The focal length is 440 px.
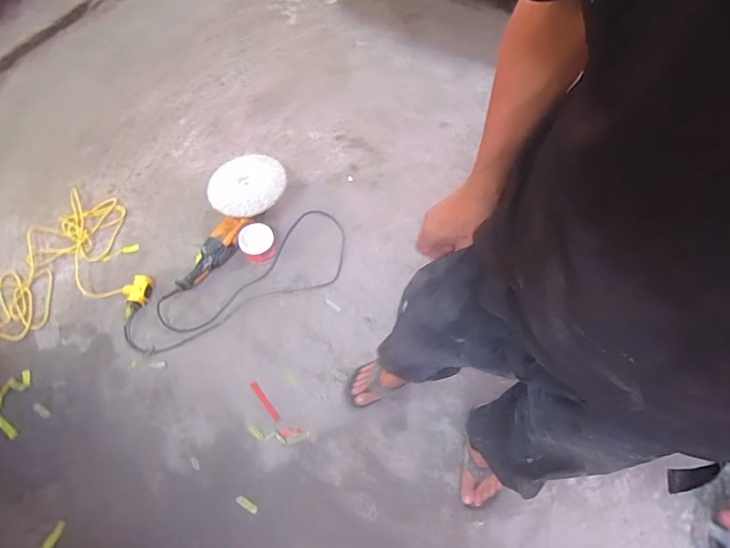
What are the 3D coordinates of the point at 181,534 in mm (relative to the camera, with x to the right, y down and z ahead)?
(-433, 614, 1044)

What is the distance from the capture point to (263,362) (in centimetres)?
122.6

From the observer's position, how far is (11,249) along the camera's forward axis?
140.9cm

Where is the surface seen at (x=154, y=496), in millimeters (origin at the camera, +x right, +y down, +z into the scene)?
(-512, 542, 1080)

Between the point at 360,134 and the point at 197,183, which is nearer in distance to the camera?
the point at 197,183

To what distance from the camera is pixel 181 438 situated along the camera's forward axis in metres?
1.13

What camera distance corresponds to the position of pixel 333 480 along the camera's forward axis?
111.9cm

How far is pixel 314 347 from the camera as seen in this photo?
49.91 inches

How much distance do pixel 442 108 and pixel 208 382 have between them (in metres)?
1.33

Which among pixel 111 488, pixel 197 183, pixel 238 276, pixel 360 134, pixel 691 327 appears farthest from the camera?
pixel 360 134

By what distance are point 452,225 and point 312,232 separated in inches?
37.52

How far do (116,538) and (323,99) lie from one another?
1576mm

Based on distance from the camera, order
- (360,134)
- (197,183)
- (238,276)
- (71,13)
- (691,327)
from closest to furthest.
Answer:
(691,327)
(238,276)
(197,183)
(360,134)
(71,13)

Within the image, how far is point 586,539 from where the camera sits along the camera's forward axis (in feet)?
3.51

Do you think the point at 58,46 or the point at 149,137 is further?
the point at 58,46

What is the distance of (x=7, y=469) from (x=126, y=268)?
0.58 meters

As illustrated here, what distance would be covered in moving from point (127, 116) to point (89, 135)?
0.15 m

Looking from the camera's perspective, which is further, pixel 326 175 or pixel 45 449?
pixel 326 175

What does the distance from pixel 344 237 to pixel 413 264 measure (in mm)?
243

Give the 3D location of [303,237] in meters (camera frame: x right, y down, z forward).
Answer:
(-0.200, -0.118, 1.444)

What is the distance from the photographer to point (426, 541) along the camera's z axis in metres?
1.06

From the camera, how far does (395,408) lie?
3.918 ft

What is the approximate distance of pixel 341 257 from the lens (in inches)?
56.02
